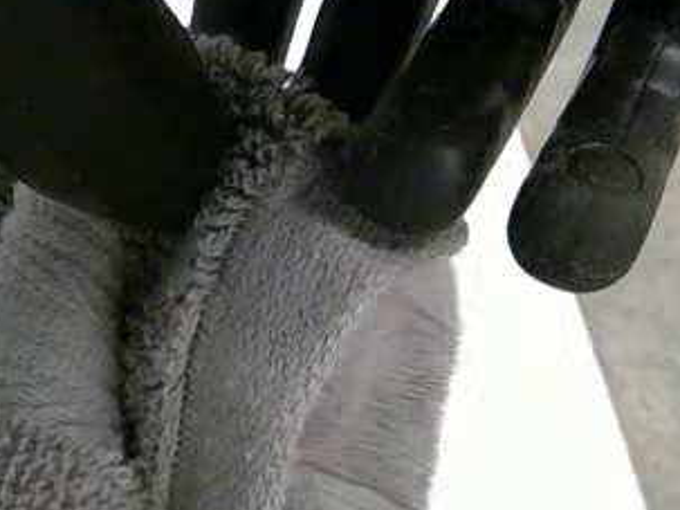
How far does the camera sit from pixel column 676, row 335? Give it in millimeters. Seen from the camera, pixel column 676, row 335 lies at a depth of 644 mm.
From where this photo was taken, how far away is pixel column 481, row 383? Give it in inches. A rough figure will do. Pixel column 481, row 383 is at a depth of 17 in.
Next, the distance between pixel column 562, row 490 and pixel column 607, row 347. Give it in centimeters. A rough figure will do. Pixel column 607, row 347 lies at a distance from pixel column 562, row 490 of about 22 cm.
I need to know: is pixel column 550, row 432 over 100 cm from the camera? no
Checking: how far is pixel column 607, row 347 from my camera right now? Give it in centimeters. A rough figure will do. Looking through the camera, pixel column 607, row 347 is about 67 cm away.
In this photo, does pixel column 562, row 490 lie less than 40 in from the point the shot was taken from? yes
